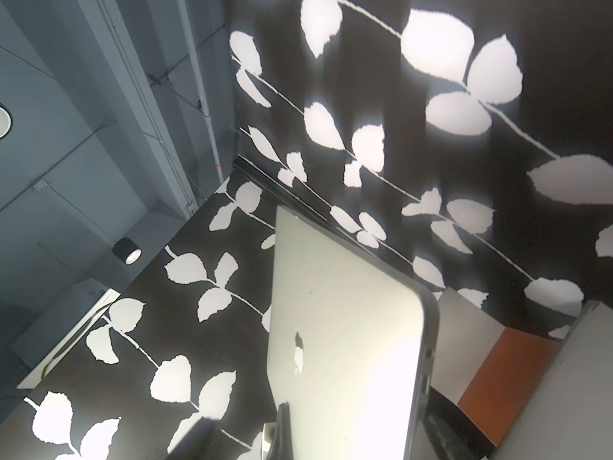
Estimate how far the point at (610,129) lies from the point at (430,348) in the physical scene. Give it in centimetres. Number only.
39.4
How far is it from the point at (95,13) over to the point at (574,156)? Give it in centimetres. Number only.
272.5
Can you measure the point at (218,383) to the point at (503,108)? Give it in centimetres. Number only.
72.1
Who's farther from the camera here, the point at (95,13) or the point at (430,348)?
point at (95,13)
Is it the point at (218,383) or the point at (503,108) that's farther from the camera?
point at (218,383)
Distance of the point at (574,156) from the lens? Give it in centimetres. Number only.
37.3
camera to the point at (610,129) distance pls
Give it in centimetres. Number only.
33.1
